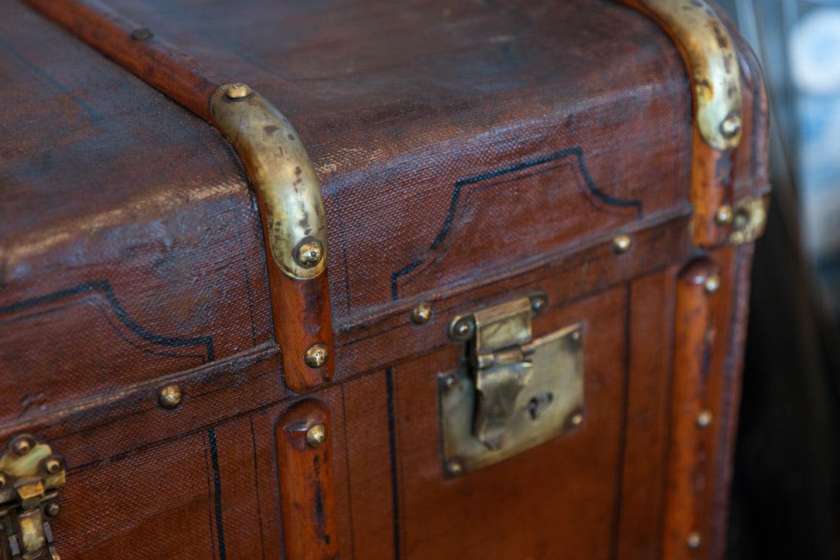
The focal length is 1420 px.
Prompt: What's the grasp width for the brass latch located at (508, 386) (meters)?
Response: 0.074 m

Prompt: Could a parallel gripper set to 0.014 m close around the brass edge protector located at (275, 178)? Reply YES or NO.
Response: NO

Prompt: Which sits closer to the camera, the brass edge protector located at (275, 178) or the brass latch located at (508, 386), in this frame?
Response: The brass edge protector

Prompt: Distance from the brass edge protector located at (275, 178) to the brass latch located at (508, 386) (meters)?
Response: 0.165 m

